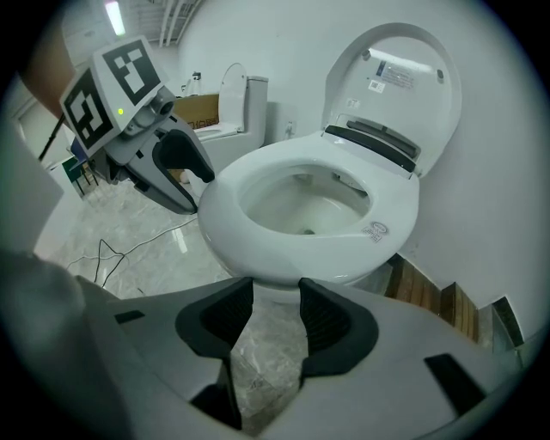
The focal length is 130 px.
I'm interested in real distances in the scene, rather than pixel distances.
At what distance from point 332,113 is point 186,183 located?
112.2cm

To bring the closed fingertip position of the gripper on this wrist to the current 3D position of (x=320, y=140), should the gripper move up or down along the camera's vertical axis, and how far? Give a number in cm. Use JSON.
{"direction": "up", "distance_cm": 31.0}

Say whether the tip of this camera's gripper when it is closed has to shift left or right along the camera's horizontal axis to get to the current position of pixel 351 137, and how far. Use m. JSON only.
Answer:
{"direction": "right", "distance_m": 0.237}

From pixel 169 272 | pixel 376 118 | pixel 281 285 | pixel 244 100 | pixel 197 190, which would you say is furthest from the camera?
pixel 197 190

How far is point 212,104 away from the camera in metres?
0.775

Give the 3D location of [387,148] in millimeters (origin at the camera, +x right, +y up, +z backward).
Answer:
(315, 198, -275)

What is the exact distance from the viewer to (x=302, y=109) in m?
0.600

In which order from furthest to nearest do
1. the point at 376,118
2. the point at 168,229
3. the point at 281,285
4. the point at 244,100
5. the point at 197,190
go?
the point at 197,190 > the point at 168,229 > the point at 244,100 > the point at 376,118 > the point at 281,285

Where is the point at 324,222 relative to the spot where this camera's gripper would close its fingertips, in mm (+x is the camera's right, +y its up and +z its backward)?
(178, 38, -339)

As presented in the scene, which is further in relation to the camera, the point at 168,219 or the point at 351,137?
the point at 168,219

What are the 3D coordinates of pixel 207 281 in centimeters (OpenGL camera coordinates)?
(-29.7, -27.5, -49.2)

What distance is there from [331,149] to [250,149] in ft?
1.994

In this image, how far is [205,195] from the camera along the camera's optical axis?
0.490 ft

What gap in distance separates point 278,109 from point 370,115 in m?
0.622

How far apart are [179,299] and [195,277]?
0.588 meters

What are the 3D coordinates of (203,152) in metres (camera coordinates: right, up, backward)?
(-0.114, 0.103, -0.176)

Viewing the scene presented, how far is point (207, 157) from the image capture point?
18.4 centimetres

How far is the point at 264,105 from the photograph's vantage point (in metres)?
0.650

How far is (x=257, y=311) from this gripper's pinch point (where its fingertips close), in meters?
0.437

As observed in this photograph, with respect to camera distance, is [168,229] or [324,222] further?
[168,229]

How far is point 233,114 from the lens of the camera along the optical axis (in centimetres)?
67.3

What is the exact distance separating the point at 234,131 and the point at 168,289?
88.2 cm

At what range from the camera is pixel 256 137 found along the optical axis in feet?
2.496

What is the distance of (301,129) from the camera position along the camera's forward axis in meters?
0.671

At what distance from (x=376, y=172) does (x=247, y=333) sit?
61.8 centimetres

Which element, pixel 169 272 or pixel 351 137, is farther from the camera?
pixel 169 272

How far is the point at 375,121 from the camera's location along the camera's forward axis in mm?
308
